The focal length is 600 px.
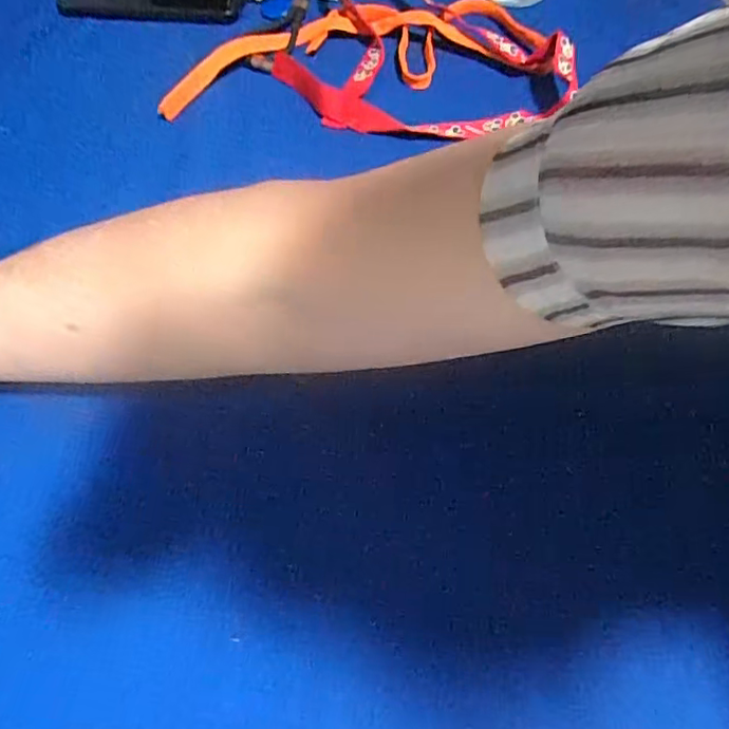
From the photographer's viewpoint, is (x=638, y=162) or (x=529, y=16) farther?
(x=529, y=16)

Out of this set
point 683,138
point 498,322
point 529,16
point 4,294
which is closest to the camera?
point 683,138

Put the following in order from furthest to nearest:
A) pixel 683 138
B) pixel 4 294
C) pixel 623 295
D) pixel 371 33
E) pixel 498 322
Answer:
1. pixel 371 33
2. pixel 4 294
3. pixel 498 322
4. pixel 623 295
5. pixel 683 138

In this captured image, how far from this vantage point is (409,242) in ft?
0.742

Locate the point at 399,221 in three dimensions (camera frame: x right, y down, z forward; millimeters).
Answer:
(13, -54, 224)

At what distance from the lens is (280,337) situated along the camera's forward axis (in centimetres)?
26.5

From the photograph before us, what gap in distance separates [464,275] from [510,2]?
43.5 centimetres

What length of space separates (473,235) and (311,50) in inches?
14.70

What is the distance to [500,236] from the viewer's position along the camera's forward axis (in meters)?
0.209

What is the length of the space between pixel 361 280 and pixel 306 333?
3.7cm

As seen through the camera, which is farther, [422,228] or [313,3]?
[313,3]

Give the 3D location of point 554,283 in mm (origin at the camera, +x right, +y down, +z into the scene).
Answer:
(67, -29, 209)

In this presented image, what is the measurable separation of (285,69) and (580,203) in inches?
14.34

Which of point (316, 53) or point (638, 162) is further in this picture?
point (316, 53)

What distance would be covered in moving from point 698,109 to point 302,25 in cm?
44.3

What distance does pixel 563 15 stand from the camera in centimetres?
57.4

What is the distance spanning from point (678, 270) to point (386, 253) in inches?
4.01

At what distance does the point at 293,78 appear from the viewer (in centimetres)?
47.0

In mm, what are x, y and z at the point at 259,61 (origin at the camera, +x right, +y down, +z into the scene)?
(-85, -247, 488)

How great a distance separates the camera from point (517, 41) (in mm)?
486

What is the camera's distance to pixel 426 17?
48.9cm

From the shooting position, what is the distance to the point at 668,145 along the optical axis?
0.173 metres

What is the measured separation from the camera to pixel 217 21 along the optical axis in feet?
1.766
